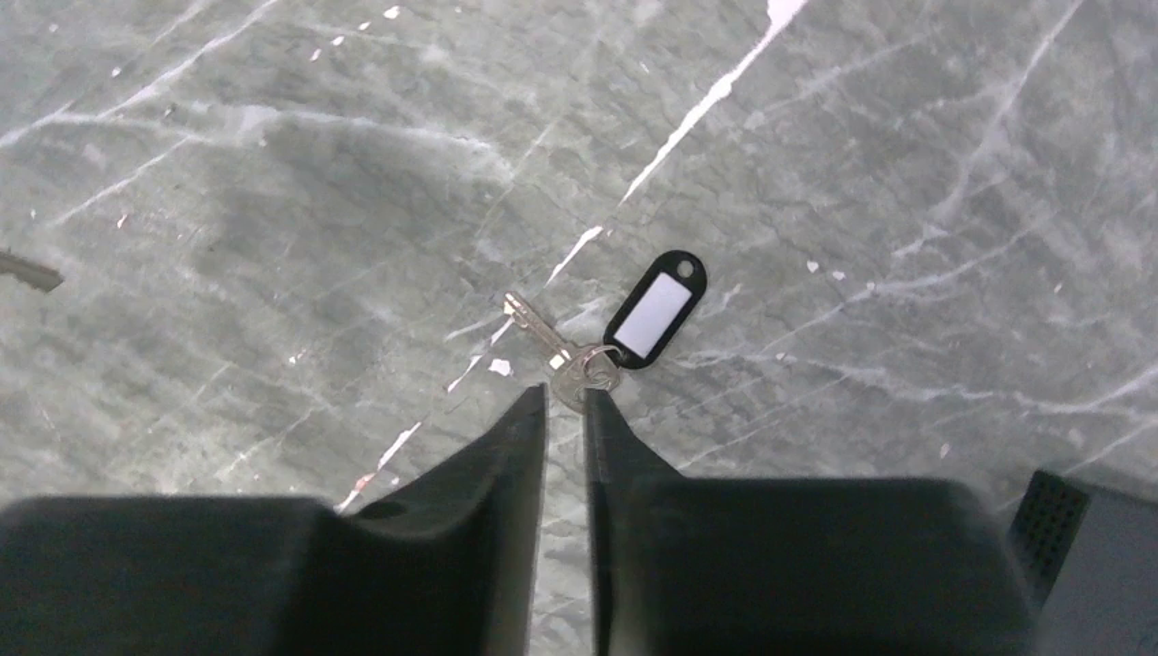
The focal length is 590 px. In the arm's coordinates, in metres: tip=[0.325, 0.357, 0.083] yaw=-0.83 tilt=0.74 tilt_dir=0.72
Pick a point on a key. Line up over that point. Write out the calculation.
Key: at (560, 349)
Where the gripper would land: (571, 349)
Gap right in the picture ≈ -0.004 m
Gap up in the picture ≈ 0.000 m
Picture right, in the arm's axes = (cos(yaw), sin(yaw)) = (cos(-0.83), sin(-0.83)) = (0.675, -0.738)
Picture up, in the arm's axes = (-sin(yaw), cos(yaw)) = (0.738, 0.675)
Move = gap right × picture right + gap up × picture up = -0.004 × (0.675, -0.738) + 0.000 × (0.738, 0.675) = (-0.003, 0.003) m
Target = tip + move = (0.325, 0.357) + (-0.003, 0.003) = (0.322, 0.360) m
Length of the move = √((-0.003)² + 0.003²) = 0.004 m
Lined up already (within 0.02 m)? 0.004 < 0.02, so yes
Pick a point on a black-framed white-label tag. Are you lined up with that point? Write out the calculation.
Black-framed white-label tag: at (669, 290)
Where the gripper would land: (571, 349)
Gap right in the picture ≈ 0.036 m
Gap up in the picture ≈ 0.023 m
Picture right, in the arm's axes = (cos(yaw), sin(yaw)) = (cos(-0.83), sin(-0.83)) = (0.675, -0.738)
Picture up, in the arm's axes = (-sin(yaw), cos(yaw)) = (0.738, 0.675)
Move = gap right × picture right + gap up × picture up = 0.036 × (0.675, -0.738) + 0.023 × (0.738, 0.675) = (0.041, -0.011) m
Target = tip + move = (0.325, 0.357) + (0.041, -0.011) = (0.366, 0.346) m
Length of the move = √(0.041² + (-0.011)²) = 0.042 m
Lined up (within 0.02 m)? 0.042 ≥ 0.02, so no
